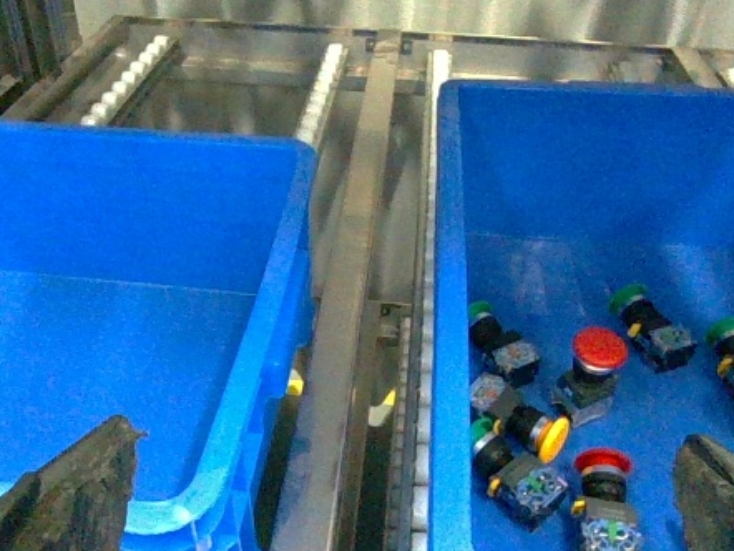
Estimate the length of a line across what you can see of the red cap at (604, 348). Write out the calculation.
True size ≈ 3.9 cm
Edges: (573, 348), (625, 348)
Size in pixels = 625 − 573 = 52 px
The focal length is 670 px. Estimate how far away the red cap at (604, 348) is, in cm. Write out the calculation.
Distance from the camera = focal length × true size ÷ size in pixels = 670 × 3.9 ÷ 52 = 50.2 cm
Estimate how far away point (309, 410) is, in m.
0.49
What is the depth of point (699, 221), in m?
0.69
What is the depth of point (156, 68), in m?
0.98
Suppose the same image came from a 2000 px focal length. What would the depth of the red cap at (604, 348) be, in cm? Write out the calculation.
Distance from the camera = focal length × true size ÷ size in pixels = 2000 × 3.9 ÷ 52 = 150.0 cm
